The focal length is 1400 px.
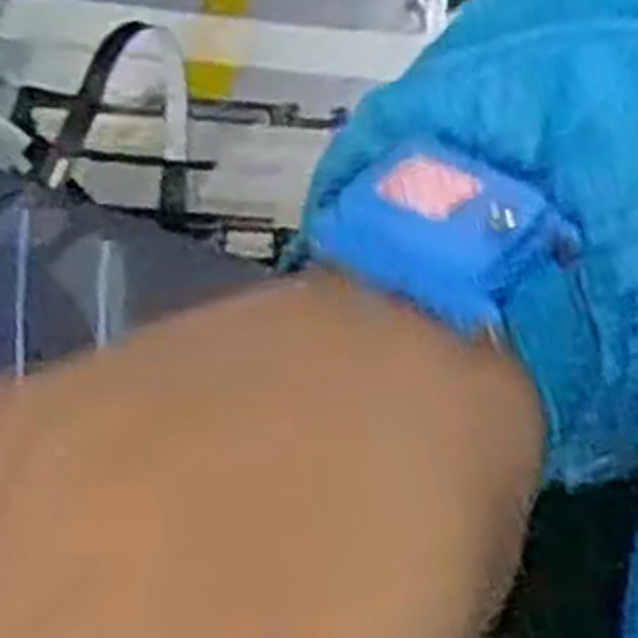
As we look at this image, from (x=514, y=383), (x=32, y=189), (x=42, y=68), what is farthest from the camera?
(x=42, y=68)

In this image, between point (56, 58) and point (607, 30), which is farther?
point (56, 58)

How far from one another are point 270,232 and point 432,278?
132 millimetres

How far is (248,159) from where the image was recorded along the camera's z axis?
0.37 m

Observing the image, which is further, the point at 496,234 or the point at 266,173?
the point at 266,173

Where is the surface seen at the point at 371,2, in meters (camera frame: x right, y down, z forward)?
(0.016, -0.094, 0.410)

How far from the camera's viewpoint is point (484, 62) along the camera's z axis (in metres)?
0.25

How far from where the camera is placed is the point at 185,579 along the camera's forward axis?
18.8cm

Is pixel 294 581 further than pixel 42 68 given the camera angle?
No

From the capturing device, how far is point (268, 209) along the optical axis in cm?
35.8

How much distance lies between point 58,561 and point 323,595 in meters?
0.04

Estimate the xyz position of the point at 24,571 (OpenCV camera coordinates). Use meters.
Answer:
(-0.038, 0.033, 0.184)

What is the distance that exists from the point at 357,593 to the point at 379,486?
0.053ft

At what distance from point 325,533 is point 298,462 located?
0.036 ft

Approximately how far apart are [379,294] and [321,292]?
0.01m

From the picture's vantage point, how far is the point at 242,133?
1.230ft

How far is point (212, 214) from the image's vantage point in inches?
14.02

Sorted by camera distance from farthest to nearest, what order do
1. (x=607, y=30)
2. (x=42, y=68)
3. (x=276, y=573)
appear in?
(x=42, y=68) > (x=607, y=30) > (x=276, y=573)

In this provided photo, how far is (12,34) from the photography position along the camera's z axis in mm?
406

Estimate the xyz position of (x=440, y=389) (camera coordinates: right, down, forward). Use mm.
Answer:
(19, 11, 217)

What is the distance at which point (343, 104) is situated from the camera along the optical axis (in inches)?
15.17

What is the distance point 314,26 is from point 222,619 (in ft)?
0.81

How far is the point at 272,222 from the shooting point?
0.35 metres
